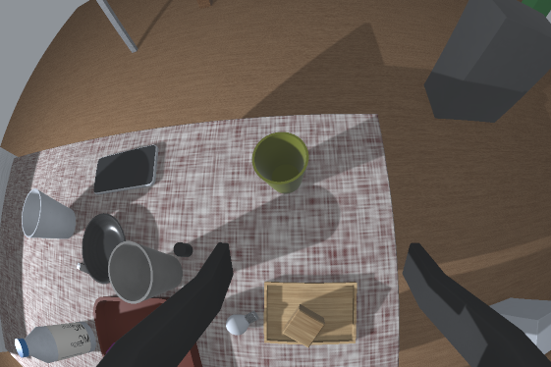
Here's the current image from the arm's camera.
Q1. What two moves in the plane normal to the approach direction would put the TCP in line with the cube at x=303, y=326? Roughly is fine.
A1. Left 1cm, then down 17cm.

Q2. how much to move the arm left or right and up or down so it lines up with the bowl at x=100, y=245
Roughly is fine.
A2. Left 37cm, then down 13cm.

Q3. how do i move the hand so it points straight at the cup at x=137, y=275, left/right and up/down
Roughly is fine.
A3. Left 24cm, then down 14cm.

